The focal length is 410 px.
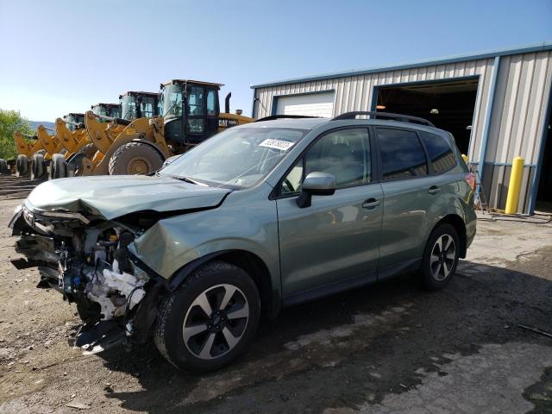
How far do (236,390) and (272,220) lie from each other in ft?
3.86

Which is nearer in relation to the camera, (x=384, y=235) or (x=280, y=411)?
(x=280, y=411)

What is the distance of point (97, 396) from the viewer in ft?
8.48

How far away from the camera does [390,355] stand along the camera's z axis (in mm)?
3189

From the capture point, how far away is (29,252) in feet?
10.3

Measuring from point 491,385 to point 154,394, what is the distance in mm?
2277

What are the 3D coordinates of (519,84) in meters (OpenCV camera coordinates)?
(6.73, -3.40, 11.28)

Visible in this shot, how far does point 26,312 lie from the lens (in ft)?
12.3

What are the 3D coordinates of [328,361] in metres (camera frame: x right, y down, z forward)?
(0.39, 1.16, 3.05)

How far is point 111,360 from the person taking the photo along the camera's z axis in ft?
9.91

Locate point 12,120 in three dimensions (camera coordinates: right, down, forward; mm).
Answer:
(-23863, -7850, 36969)

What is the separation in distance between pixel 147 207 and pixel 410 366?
7.24ft

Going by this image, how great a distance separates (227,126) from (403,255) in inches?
448

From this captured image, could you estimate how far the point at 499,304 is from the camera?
14.5 ft

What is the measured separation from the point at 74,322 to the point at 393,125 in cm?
360

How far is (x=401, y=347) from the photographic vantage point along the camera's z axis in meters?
3.34

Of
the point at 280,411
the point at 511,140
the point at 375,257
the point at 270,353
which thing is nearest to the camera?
the point at 280,411

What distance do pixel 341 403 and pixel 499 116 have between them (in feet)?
38.2

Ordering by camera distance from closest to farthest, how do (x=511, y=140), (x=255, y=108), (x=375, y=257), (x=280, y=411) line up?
(x=280, y=411) < (x=375, y=257) < (x=511, y=140) < (x=255, y=108)

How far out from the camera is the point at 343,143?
3.70m

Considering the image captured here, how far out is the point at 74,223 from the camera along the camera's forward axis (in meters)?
2.74

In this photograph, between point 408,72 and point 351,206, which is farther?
point 408,72

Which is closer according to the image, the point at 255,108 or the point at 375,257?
the point at 375,257
